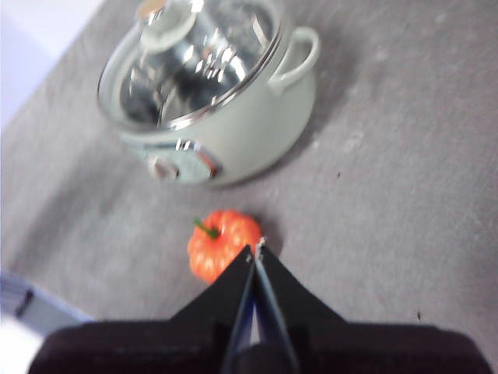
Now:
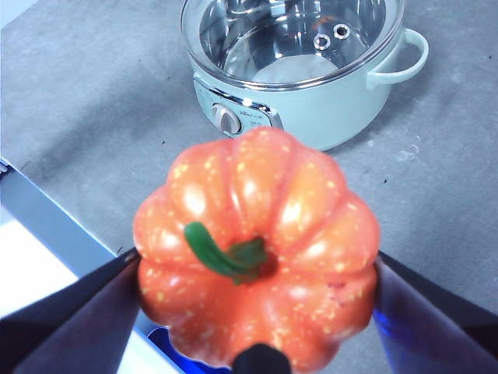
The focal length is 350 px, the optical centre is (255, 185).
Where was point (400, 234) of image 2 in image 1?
[365, 222]
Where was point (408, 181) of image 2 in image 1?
[360, 167]
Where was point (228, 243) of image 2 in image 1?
moved
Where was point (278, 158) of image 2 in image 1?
moved
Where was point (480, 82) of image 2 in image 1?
[405, 52]
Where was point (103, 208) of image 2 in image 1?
[84, 289]
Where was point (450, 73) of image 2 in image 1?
[374, 54]
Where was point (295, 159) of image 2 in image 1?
moved
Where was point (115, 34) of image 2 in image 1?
[74, 128]
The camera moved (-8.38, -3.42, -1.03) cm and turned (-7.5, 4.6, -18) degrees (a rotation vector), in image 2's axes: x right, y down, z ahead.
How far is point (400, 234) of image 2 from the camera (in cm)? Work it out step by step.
Same point in image 1: (365, 222)
Lens distortion: small
Without the rotation = (365, 222) rotated by (7.5, -4.6, 18) degrees = (325, 203)
Shift in x = 325 − 400 = -75 px
Pixels from centre = 325 − 255 = 70 px
Depth = (focal length × move right − pixels from centre × move ahead) / shift = (350 × (-8.38) − 70 × (-1.03)) / (-75) = (-2933 − (-72.1)) / (-75) = -2860.9 / (-75) = 38.1 cm
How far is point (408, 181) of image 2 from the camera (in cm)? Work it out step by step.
Same point in image 1: (360, 167)
Lens distortion: small
Without the rotation = (360, 167) rotated by (7.5, -4.6, 18) degrees = (339, 151)
Shift in x = 339 − 408 = -69 px
Pixels from centre = 339 − 255 = 84 px
Depth = (focal length × move right − pixels from centre × move ahead) / shift = (350 × (-8.38) − 84 × (-1.03)) / (-69) = (-2933 − (-86.52)) / (-69) = -2846.48 / (-69) = 41.3 cm
